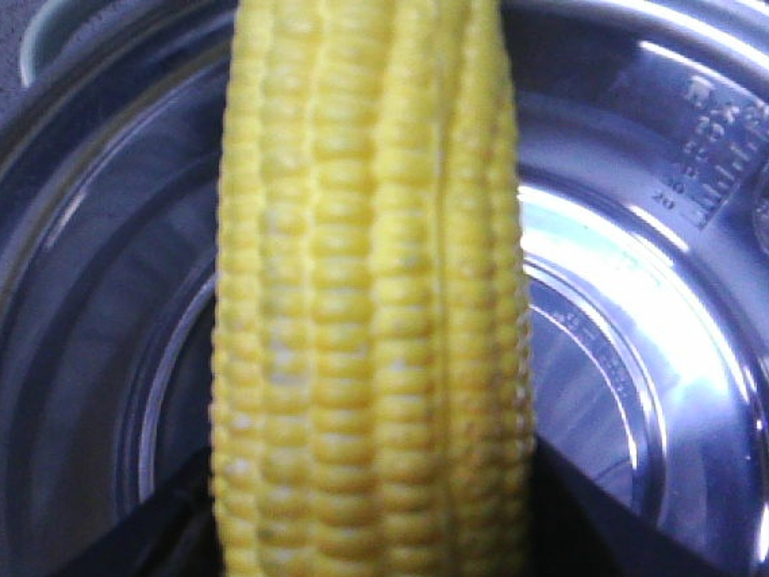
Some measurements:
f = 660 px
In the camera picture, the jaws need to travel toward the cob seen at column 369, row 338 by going up.
